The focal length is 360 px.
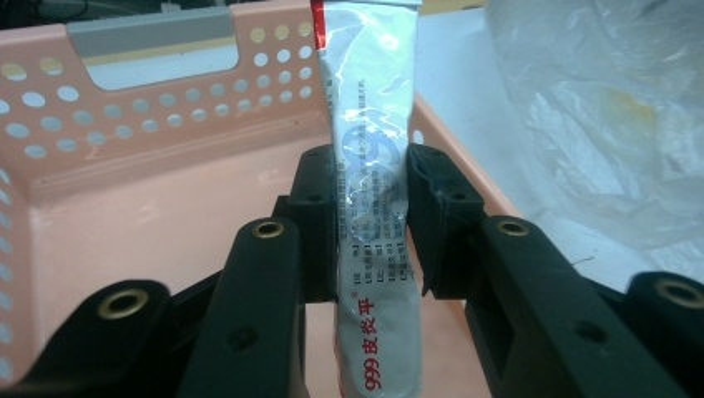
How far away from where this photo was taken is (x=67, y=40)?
0.18 m

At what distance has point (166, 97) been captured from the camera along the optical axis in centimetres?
21.6

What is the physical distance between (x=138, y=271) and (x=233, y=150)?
0.10 m

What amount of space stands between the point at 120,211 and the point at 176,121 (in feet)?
0.21

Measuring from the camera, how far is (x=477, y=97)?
31.3cm

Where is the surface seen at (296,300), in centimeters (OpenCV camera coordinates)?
(-0.9, 1.7, 6.0)

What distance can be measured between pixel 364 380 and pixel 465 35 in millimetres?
369

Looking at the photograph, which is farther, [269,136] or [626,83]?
[626,83]

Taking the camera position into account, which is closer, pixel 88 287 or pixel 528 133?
pixel 88 287

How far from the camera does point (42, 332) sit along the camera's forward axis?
171 millimetres

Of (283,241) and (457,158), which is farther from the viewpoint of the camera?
(457,158)

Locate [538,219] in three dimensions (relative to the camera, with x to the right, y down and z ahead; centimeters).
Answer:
(12.8, 1.4, 24.7)

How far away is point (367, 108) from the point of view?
3.74 inches

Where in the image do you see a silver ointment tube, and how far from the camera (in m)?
(371, 166), 0.097 m

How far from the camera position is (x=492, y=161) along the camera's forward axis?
0.900ft

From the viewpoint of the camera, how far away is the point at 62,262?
0.19 meters

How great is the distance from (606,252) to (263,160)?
23.8cm

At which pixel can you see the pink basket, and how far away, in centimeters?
[156,125], 22.5 centimeters

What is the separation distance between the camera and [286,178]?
9.46 inches
